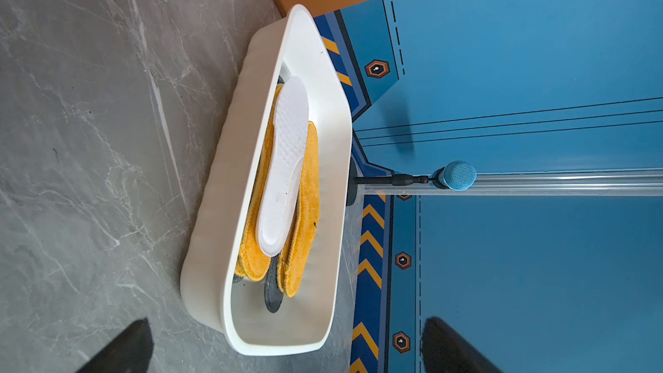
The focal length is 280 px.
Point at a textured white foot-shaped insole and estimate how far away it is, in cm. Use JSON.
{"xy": [291, 118], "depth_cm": 35.1}
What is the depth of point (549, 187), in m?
0.704
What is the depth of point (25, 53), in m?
0.165
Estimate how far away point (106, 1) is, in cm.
20.6
